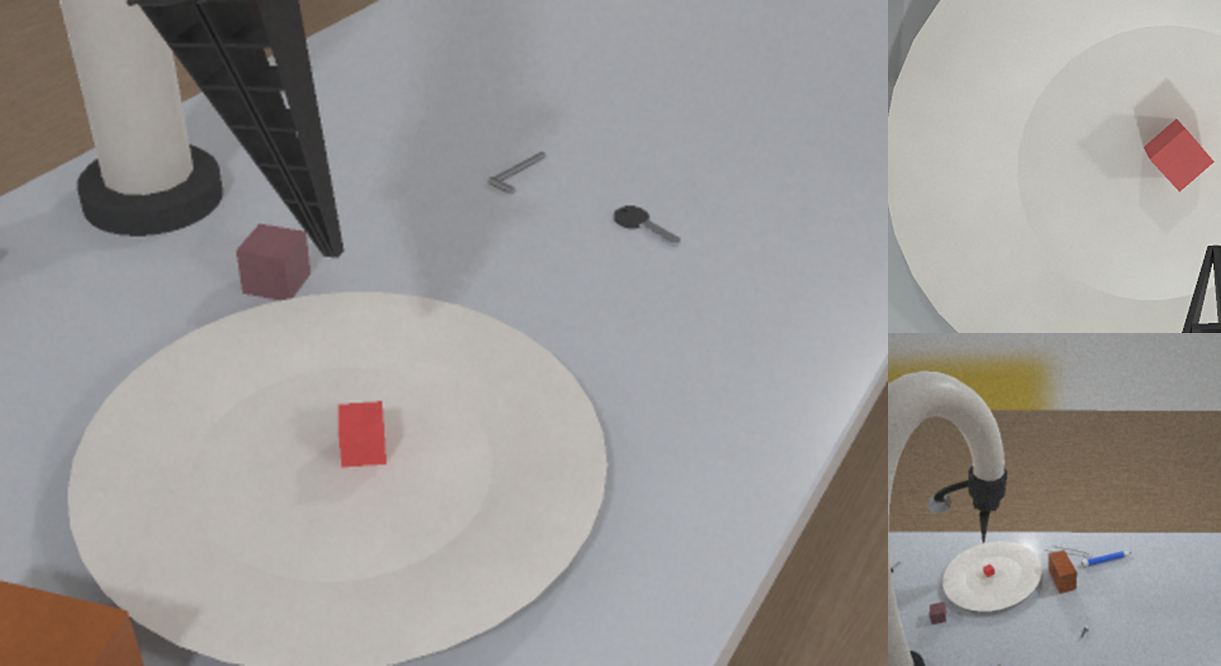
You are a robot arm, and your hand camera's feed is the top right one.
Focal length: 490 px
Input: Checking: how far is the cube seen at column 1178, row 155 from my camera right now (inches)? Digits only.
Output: 8.2
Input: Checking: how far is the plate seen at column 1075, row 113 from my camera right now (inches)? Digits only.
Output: 8.9
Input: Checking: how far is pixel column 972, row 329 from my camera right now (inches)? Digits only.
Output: 9.8
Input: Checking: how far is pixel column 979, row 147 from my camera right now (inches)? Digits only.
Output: 8.9
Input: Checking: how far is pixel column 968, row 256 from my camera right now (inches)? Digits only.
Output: 9.5
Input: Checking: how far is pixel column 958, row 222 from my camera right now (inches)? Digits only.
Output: 9.3
